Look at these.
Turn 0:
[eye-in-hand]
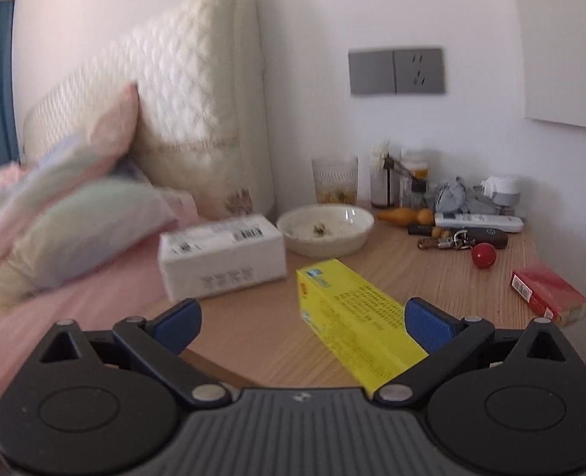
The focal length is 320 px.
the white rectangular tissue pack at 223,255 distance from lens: 322 mm
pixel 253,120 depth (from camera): 588 mm
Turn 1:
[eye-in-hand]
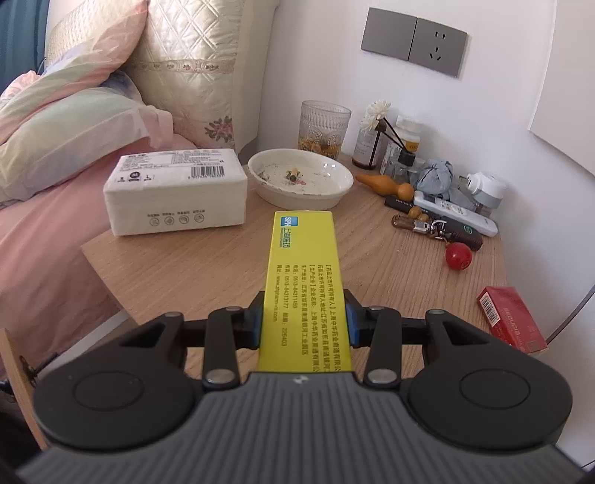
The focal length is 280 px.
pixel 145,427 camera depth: 37 mm
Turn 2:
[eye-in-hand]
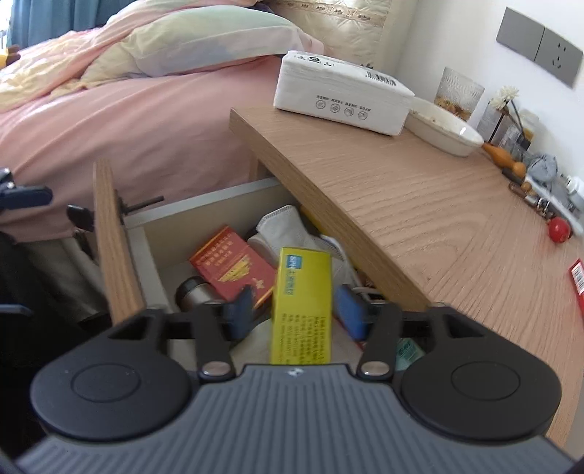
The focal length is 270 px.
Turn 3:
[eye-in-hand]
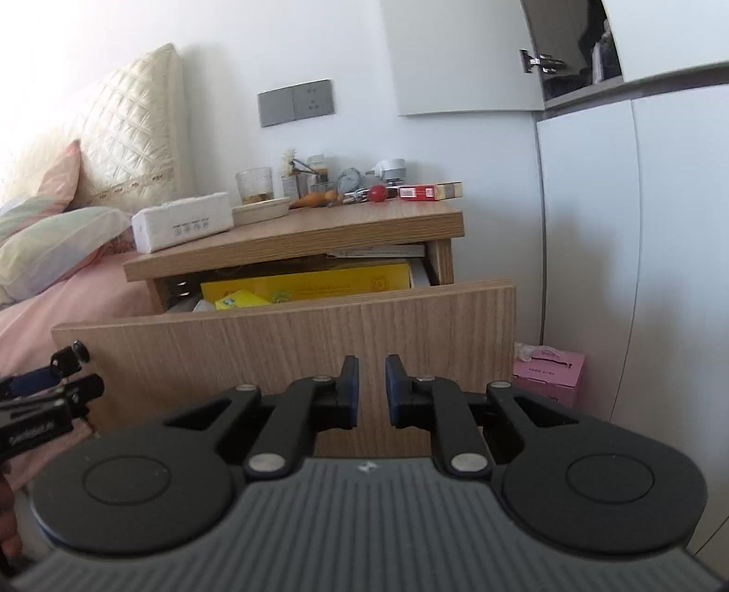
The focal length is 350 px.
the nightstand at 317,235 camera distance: 323 mm
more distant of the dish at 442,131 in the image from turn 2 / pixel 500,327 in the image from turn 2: the dish at 442,131 in the image from turn 2
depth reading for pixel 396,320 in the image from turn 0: 196 mm
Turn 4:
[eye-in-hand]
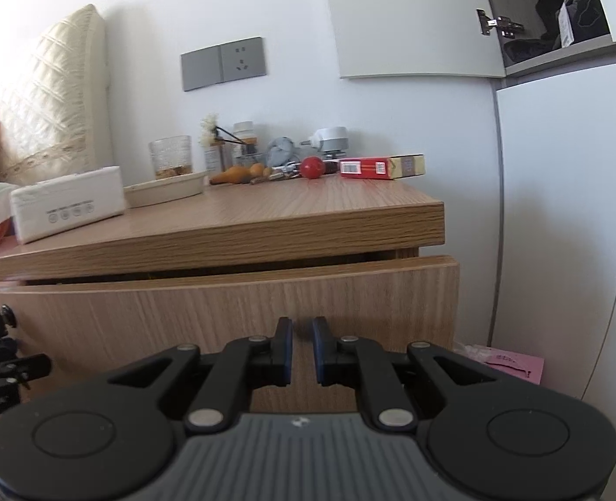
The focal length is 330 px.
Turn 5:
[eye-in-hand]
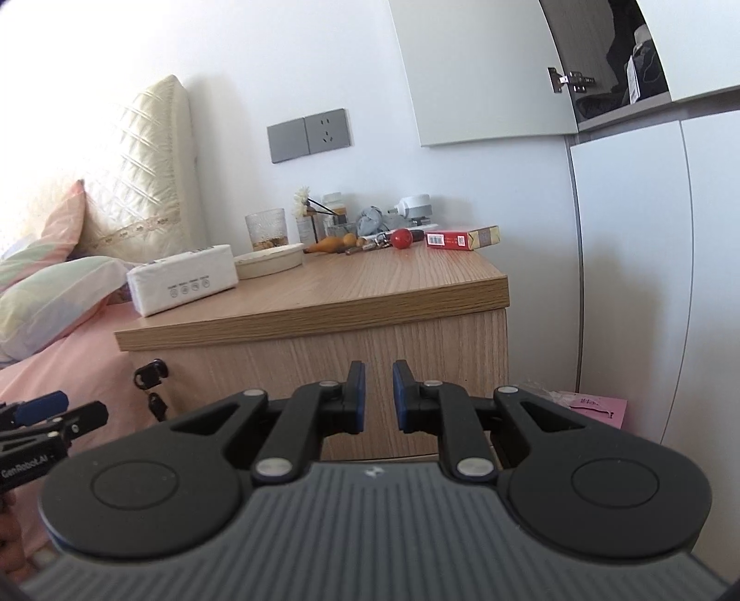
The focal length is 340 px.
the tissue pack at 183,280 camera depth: 360 mm
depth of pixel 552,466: 53 mm
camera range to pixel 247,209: 701 mm
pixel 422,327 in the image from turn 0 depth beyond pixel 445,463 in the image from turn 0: 73 mm
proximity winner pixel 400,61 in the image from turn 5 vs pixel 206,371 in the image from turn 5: pixel 206,371 in the image from turn 5
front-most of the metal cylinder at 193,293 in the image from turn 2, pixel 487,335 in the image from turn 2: pixel 487,335 in the image from turn 2
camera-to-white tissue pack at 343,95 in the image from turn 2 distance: 234 mm
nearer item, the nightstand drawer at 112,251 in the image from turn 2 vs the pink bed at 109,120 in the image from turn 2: the nightstand drawer
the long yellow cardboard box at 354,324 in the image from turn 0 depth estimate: 203 mm
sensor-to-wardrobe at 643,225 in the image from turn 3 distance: 386 mm
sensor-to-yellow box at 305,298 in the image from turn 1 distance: 118 mm
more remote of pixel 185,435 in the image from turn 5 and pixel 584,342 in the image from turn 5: pixel 584,342 in the image from turn 5
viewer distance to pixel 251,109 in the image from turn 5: 647 mm
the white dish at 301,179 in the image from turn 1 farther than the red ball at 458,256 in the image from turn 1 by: 106 mm
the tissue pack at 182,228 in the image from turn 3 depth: 406 mm
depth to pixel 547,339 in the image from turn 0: 69 mm
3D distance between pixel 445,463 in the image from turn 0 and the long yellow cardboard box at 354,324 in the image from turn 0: 167 mm
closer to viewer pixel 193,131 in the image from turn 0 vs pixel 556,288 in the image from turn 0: pixel 556,288 in the image from turn 0
